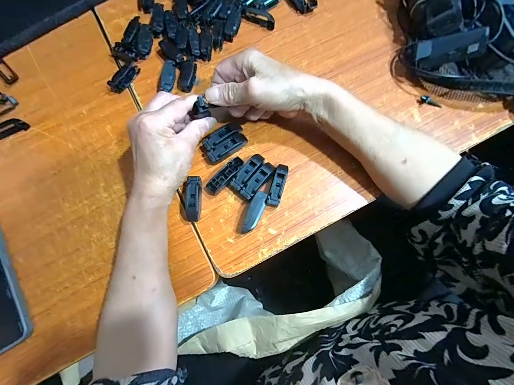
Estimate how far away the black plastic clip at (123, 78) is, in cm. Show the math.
Edge pixels: (135, 64), (111, 91)
Actual size ~ 5.2 cm
Size in the image = sqrt((135 - 111)**2 + (91 - 64)**2) = 36 px
Focal length ~ 250 px
Depth = focal length * actual size / size in the image = 250 * 5.2 / 36 = 36.1 cm
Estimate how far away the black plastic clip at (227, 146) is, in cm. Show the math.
Edge pixels: (208, 160), (245, 136)
Actual size ~ 5.8 cm
Size in the image = sqrt((245 - 208)**2 + (160 - 136)**2) = 44 px
Depth = focal length * actual size / size in the image = 250 * 5.8 / 44 = 33.0 cm
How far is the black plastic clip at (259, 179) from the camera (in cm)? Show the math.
Edge pixels: (272, 164), (243, 197)
Actual size ~ 5.5 cm
Size in the image = sqrt((272 - 243)**2 + (197 - 164)**2) = 44 px
Depth = focal length * actual size / size in the image = 250 * 5.5 / 44 = 31.2 cm
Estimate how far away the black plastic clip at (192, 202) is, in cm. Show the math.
Edge pixels: (192, 176), (192, 222)
Actual size ~ 5.7 cm
Size in the image = 222 - 176 = 46 px
Depth = focal length * actual size / size in the image = 250 * 5.7 / 46 = 31.0 cm
